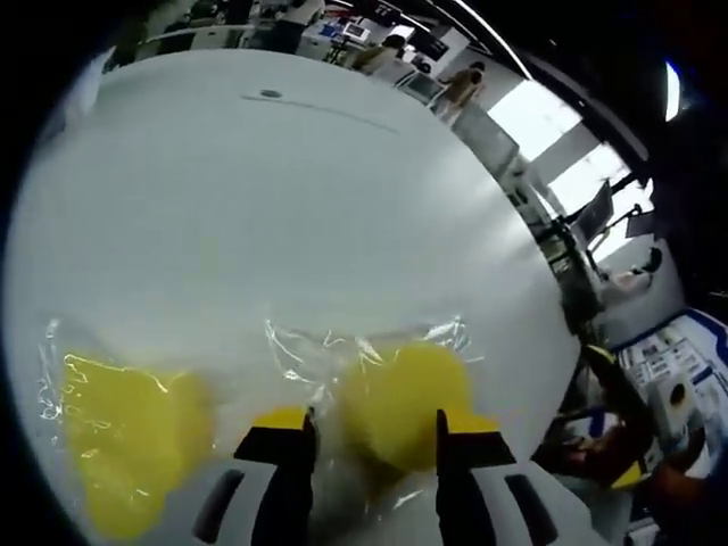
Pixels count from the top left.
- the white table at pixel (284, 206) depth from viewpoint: 6.8in
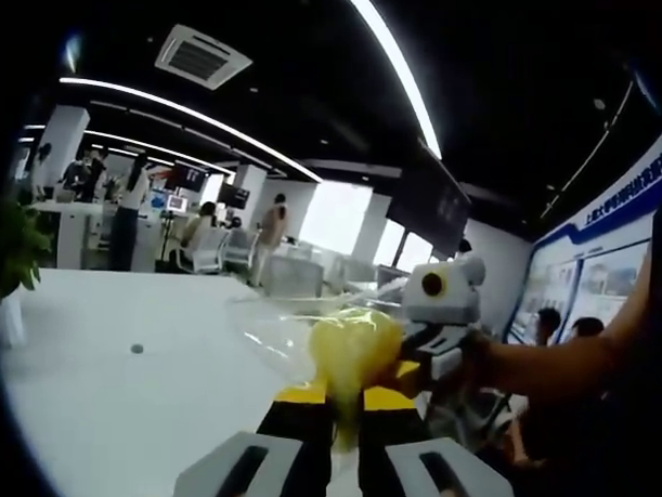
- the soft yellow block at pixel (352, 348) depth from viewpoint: 4.2in
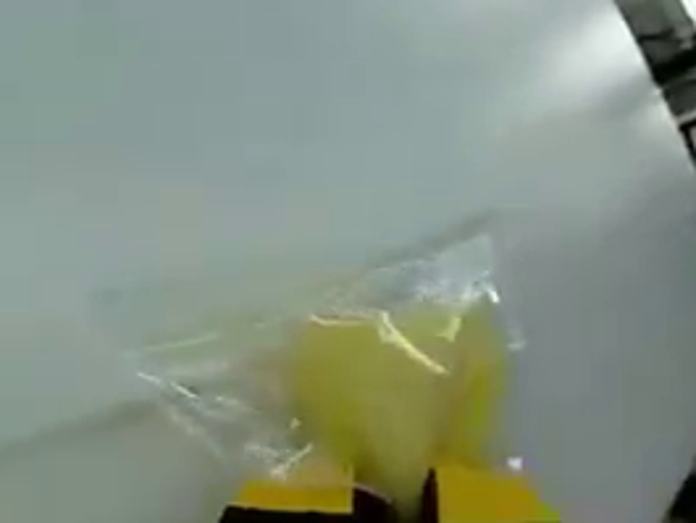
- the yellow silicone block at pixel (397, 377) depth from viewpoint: 4.7in
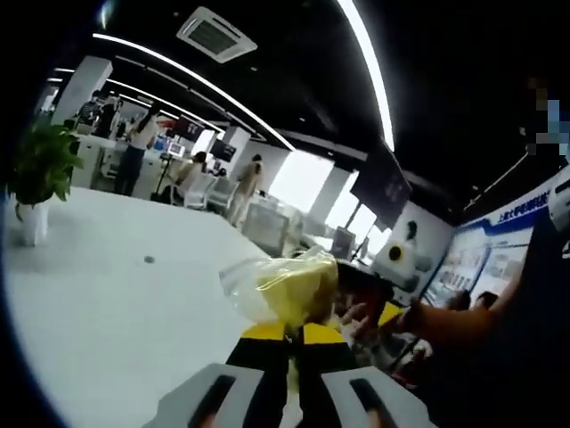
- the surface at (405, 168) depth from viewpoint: 113.1in
